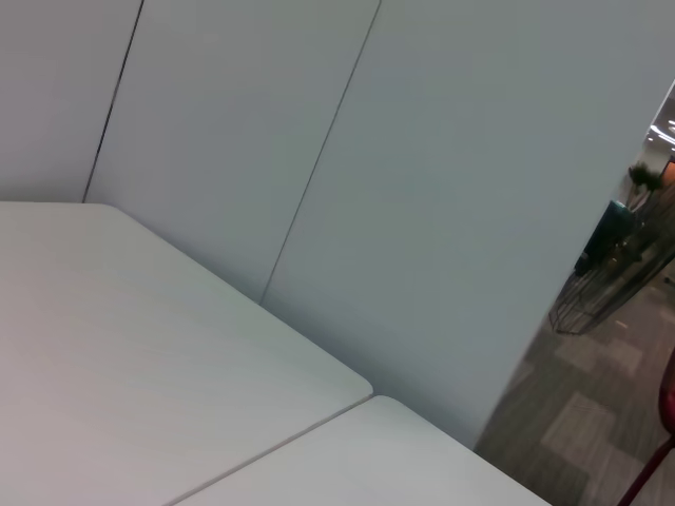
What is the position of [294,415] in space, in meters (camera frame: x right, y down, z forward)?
(-0.040, 0.182, 0.733)

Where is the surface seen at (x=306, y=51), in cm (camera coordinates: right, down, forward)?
(-3.4, -29.7, 93.1)

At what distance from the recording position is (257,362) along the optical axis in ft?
2.67

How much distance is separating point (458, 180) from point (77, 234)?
55.4 cm

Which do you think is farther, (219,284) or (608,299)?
(608,299)

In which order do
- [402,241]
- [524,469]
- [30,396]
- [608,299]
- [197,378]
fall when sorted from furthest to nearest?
[524,469] > [608,299] > [402,241] > [197,378] > [30,396]

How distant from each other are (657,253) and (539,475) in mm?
1184

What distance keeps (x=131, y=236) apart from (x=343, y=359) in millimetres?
391

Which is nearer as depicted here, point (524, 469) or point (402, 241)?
point (402, 241)

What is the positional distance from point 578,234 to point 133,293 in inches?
22.59

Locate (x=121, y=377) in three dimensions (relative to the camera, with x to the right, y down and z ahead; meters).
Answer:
(-0.215, 0.126, 0.669)

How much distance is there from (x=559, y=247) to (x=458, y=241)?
127 millimetres

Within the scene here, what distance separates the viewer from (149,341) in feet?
2.48

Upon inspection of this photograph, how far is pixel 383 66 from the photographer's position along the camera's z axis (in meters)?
0.88

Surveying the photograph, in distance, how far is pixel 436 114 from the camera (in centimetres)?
85.9

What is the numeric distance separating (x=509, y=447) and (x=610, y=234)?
123.1cm

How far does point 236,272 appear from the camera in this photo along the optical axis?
3.358 feet

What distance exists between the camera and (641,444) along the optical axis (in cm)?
308.7

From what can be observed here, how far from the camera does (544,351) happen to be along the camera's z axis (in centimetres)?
378.5

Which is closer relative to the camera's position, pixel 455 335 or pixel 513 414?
pixel 455 335

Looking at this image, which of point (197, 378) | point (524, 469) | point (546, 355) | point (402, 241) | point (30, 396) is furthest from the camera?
point (546, 355)

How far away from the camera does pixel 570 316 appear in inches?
67.36

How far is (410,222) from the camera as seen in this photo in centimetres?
89.0
